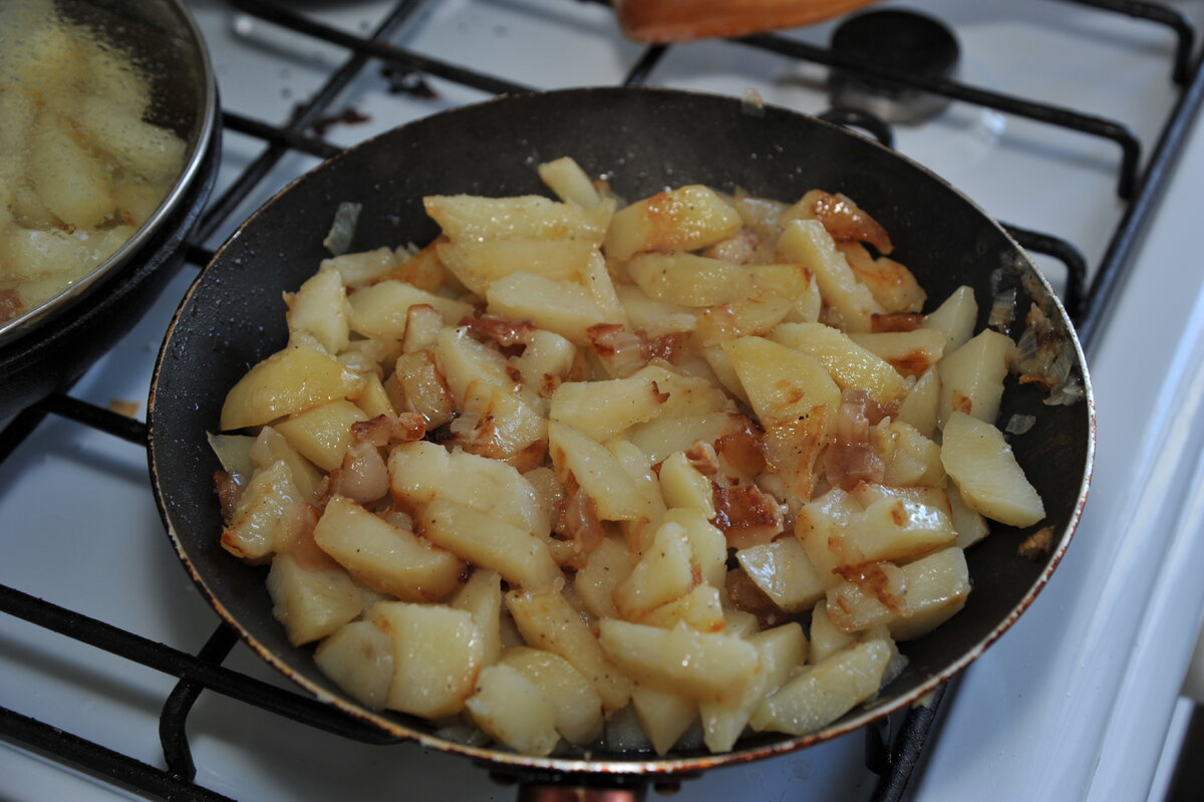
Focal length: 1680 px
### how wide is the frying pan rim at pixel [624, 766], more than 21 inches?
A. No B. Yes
A.

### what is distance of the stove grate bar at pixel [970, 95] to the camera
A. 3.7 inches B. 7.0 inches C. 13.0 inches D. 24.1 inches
D.

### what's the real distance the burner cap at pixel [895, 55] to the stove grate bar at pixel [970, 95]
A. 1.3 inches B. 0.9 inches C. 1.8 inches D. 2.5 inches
D.

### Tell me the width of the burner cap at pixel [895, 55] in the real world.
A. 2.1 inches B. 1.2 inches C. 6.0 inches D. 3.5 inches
A.

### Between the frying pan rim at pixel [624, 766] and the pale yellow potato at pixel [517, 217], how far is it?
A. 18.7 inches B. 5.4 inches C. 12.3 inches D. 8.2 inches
D.

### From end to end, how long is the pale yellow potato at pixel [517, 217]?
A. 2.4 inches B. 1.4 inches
A.

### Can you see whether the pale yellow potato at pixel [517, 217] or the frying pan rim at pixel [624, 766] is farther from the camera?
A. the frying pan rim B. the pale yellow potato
B.

